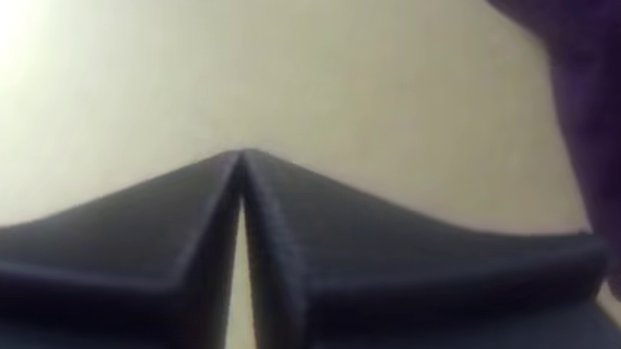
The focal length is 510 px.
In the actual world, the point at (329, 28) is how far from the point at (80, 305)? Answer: Roughly 15.5 cm.
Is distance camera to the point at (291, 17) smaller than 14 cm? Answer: no
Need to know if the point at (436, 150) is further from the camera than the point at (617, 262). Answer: yes
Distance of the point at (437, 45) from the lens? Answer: Roughly 16.9 cm.
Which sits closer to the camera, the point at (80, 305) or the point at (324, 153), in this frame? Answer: Looks like the point at (80, 305).
